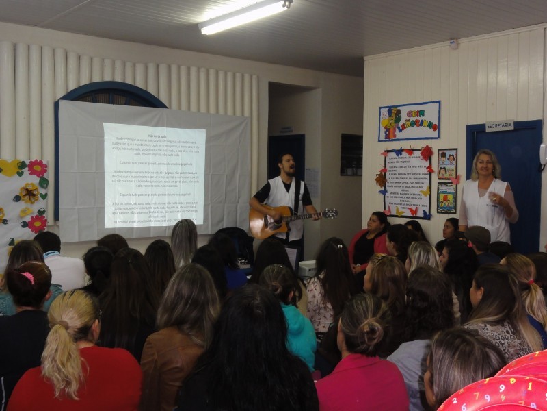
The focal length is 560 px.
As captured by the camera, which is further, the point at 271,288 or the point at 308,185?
the point at 308,185

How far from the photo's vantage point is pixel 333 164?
8.05 meters

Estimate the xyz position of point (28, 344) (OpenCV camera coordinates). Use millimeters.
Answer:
(-915, 520, 2090)

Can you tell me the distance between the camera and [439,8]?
4.79 meters

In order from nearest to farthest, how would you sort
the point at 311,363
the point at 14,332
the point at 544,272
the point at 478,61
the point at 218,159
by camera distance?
the point at 14,332
the point at 311,363
the point at 544,272
the point at 478,61
the point at 218,159

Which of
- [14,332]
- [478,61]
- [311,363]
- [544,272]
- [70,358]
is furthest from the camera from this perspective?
[478,61]

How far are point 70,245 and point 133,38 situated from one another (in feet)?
7.57

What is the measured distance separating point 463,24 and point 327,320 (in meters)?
3.43

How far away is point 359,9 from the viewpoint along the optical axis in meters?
4.84

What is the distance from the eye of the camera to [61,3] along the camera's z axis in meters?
4.74

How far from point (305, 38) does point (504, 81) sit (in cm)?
206

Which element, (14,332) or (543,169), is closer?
(14,332)

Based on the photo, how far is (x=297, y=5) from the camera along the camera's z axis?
4738 mm

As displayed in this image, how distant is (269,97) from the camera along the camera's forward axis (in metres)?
8.61

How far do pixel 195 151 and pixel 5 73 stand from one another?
7.28 feet

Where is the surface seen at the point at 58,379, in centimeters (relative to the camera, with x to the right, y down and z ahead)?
(-63, 51, 164)

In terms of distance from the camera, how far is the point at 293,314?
2.56m

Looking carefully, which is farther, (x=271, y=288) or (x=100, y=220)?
(x=100, y=220)

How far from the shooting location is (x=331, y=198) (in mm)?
8047

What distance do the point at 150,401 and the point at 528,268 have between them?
2110 millimetres

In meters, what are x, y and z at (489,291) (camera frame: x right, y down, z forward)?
(0.94, 0.37, 2.44)

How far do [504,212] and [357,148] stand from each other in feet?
11.3

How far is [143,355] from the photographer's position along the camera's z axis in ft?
6.88
